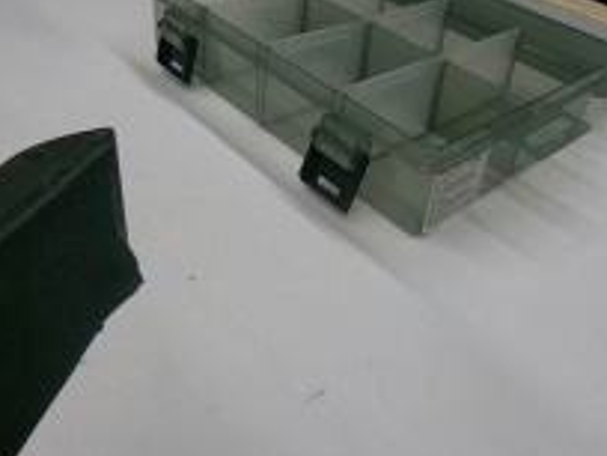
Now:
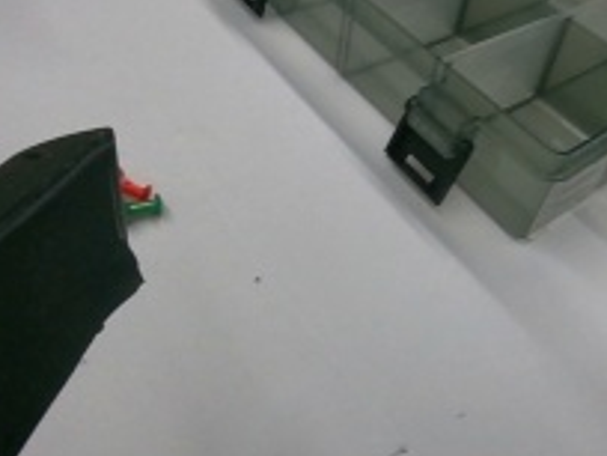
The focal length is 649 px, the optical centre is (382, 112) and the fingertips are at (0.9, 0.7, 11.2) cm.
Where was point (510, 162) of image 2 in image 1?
[399, 165]
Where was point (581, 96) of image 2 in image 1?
[464, 124]
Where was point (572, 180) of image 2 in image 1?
[452, 175]
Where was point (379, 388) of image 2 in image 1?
[299, 350]
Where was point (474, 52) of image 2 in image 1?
[367, 85]
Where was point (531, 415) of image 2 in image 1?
[429, 361]
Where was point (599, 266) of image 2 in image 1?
[484, 251]
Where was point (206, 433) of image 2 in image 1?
[147, 392]
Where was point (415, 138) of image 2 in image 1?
[322, 159]
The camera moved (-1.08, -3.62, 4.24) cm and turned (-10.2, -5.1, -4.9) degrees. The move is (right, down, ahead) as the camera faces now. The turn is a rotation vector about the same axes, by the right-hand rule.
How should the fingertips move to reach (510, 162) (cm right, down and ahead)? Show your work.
Same point in image 1: (399, 165)
Lens distortion: small
Corrected for the turn = (399, 165) rotated by (10.2, 5.1, 4.9) degrees = (458, 53)
Disparity in y = 53 - 162 = -109 px
Pixels from centre = 53 - 112 = -59 px
Depth = (focal length · move down - pixels from centre · move ahead) / disparity = (649 · (-3.62) - (-59) · 4.24) / (-109) = (-2349.38 - (-250.16)) / (-109) = -2099.22 / (-109) = 19.3 cm
Right of the camera = (x - centre x) · depth / focal length = (510 - 382) · 19.3 / 649 = 3.8 cm
Down from the camera = (y - centre y) · depth / focal length = (162 - 112) · 19.3 / 649 = 1.5 cm
Offset = (right, down, depth) - fingertips = (3.8, 1.5, 19.3) - (0.9, 0.7, 11.2) = (2.9, 0.8, 8.1) cm
Between the fingers? no
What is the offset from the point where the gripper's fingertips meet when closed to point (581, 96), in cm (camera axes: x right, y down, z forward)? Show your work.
Same point in image 1: (464, 124)
Lens distortion: small
Corrected for the turn = (464, 124) rotated by (10.2, 5.1, 4.9) degrees = (529, 17)
Disparity in y = 17 - 96 = -79 px
Pixels from centre = 17 - 112 = -95 px
Depth = (focal length · move down - pixels from centre · move ahead) / disparity = (649 · (-3.62) - (-95) · 4.24) / (-79) = (-2349.38 - (-402.8)) / (-79) = -1946.58 / (-79) = 24.6 cm
Right of the camera = (x - centre x) · depth / focal length = (581 - 382) · 24.6 / 649 = 7.5 cm
Down from the camera = (y - centre y) · depth / focal length = (96 - 112) · 24.6 / 649 = -0.6 cm
Offset = (right, down, depth) - fingertips = (7.5, -0.6, 24.6) - (0.9, 0.7, 11.2) = (6.6, -1.3, 13.4) cm
Between the fingers? no
